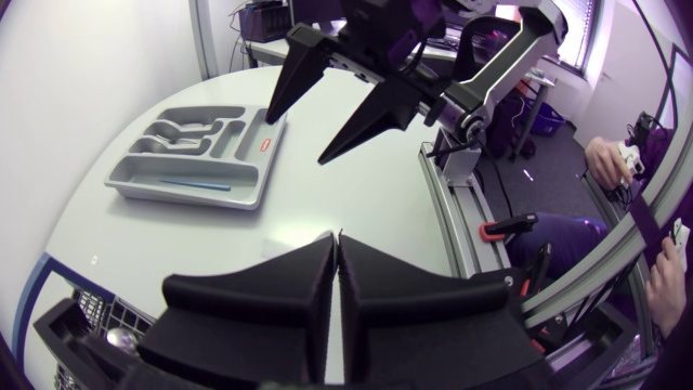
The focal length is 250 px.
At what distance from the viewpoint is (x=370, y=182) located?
426mm

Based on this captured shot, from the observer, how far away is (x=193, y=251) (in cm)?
31.3

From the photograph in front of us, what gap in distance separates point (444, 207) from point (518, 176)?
5.260 feet

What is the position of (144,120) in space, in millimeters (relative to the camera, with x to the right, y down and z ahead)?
(-618, -180, 599)

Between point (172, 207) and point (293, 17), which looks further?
point (293, 17)

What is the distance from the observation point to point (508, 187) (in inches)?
53.63

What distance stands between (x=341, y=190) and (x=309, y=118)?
0.781 ft

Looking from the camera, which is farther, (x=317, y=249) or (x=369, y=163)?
(x=369, y=163)

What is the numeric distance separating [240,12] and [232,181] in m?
1.215

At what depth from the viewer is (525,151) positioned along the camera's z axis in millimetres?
1588

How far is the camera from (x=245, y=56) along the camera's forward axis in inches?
52.31

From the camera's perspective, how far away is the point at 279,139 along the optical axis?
0.511 meters

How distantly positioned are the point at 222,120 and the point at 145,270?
0.340 meters

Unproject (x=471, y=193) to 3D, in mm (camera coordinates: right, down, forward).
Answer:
(227, 28, 368)

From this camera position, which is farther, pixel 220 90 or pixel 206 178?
pixel 220 90

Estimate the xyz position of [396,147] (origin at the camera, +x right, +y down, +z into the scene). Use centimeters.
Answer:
(12.6, -6.0, 49.9)

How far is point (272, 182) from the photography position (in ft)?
1.381

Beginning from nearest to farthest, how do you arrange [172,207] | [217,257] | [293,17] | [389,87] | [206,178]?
[389,87] → [217,257] → [172,207] → [206,178] → [293,17]

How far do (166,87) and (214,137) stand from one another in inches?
27.40

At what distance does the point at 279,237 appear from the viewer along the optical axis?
0.343 meters

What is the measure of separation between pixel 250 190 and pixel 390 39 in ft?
1.088

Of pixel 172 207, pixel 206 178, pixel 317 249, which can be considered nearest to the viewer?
pixel 317 249

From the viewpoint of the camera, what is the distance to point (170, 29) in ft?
2.436
